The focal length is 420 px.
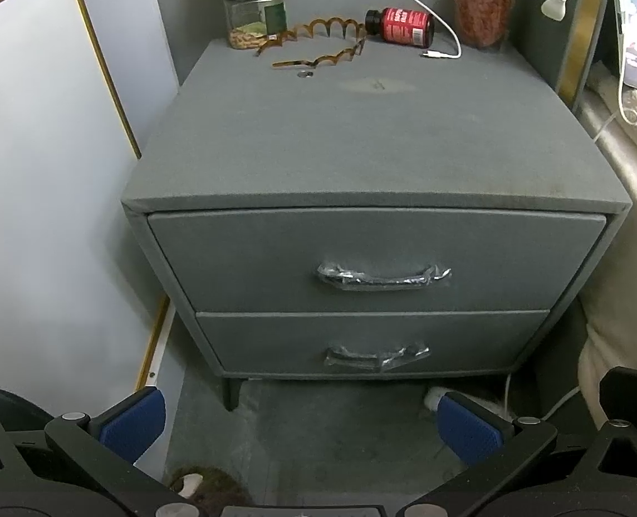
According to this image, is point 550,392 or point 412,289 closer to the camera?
point 412,289

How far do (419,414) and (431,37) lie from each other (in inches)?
24.94

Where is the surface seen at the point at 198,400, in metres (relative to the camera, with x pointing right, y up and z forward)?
(-0.225, -0.265, 0.746)

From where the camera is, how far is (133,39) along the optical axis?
0.570 meters

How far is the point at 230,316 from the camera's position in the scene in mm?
510

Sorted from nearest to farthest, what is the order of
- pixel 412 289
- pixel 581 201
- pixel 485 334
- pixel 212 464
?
pixel 581 201
pixel 412 289
pixel 485 334
pixel 212 464

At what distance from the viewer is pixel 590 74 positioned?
1.687 feet

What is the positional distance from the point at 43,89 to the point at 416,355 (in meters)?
0.580

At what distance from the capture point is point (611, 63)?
44.9 centimetres

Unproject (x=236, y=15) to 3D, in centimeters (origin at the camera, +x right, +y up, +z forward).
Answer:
(-11.4, 36.5, 55.5)

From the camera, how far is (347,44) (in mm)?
572

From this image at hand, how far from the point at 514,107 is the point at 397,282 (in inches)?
10.19

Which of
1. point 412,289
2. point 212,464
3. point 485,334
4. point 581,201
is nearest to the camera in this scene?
point 581,201

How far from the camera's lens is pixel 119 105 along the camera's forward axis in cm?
56.3

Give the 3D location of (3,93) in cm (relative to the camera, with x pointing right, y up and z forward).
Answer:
(-31.8, 18.0, 32.8)

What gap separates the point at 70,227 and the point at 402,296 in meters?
0.412

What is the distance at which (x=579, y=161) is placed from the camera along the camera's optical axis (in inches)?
15.14

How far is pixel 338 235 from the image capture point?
15.66 inches

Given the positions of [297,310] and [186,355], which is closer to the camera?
[297,310]

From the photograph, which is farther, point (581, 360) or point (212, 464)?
point (212, 464)

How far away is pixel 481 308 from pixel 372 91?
0.287m

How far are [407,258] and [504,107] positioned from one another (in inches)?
8.92

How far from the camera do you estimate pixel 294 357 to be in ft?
1.936
